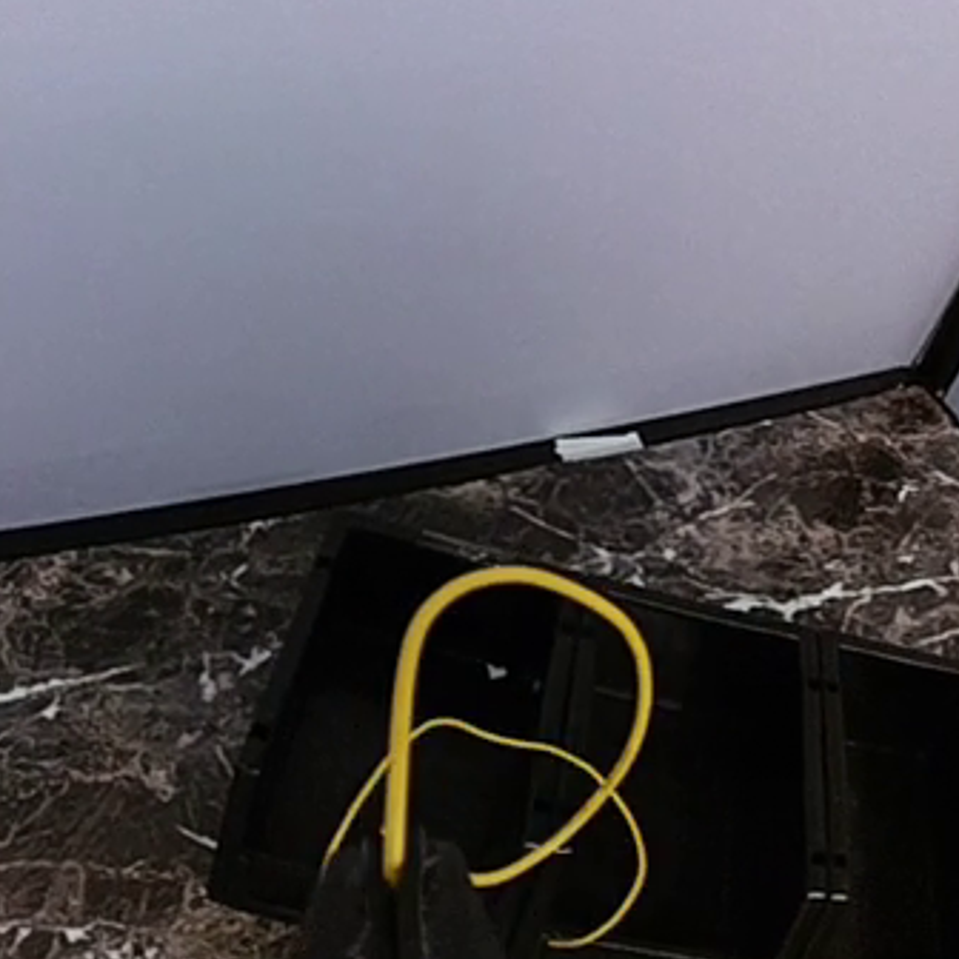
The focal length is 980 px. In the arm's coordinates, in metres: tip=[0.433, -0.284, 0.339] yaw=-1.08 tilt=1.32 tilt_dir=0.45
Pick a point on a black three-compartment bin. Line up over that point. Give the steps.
Black three-compartment bin: pixel (826, 789)
Spot straight below the gripper: below the image
Offset right in the image ≈ 0.226 m
Offset up in the image ≈ 0.132 m
Image right, in the arm's axes = (cos(yaw), sin(yaw)) = (cos(-1.08), sin(-1.08)) = (0.471, -0.882)
Image up, in the arm's axes = (-sin(yaw), cos(yaw)) = (0.882, 0.471)
Move = offset right × image right + offset up × image up = 0.226 × (0.471, -0.882) + 0.132 × (0.882, 0.471) = (0.223, -0.137) m
New position = tip + move = (0.433, -0.284) + (0.223, -0.137) = (0.656, -0.421) m
Distance to move = √(0.223² + (-0.137)²) = 0.262 m
Lined up to begin with (within 0.02 m)? 0.262 ≥ 0.02, so no
